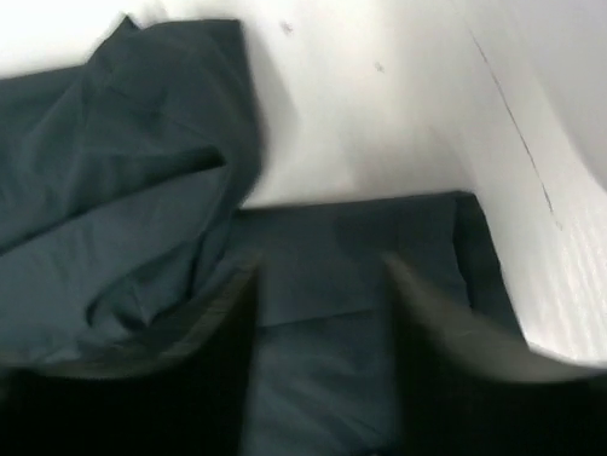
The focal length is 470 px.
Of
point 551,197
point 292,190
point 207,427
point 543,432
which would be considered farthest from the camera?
point 292,190

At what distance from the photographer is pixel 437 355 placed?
3.45 inches

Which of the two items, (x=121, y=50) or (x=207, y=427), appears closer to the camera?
(x=207, y=427)

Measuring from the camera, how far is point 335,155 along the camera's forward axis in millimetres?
234

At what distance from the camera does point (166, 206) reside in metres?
0.24

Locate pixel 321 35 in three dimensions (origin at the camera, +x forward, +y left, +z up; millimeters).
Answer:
(230, -9, 96)

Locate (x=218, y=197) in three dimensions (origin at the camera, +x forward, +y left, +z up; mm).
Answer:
(233, 42, 15)

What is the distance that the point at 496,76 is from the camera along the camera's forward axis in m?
0.19

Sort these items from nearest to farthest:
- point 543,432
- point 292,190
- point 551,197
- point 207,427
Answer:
point 543,432 < point 207,427 < point 551,197 < point 292,190

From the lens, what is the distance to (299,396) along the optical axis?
230 mm

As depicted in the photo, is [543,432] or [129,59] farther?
[129,59]

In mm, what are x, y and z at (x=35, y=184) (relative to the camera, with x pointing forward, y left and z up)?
(277, 158, 26)

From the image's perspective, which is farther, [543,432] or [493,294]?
[493,294]

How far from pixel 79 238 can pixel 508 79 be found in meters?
0.24

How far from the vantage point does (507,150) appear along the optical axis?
190mm

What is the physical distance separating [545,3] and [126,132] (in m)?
0.20

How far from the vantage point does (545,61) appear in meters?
0.18

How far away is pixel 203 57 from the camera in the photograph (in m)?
0.23

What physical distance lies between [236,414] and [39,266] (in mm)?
224

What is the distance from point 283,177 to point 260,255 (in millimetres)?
45

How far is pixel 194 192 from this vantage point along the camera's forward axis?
0.24 m

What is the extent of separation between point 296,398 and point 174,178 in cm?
12.9
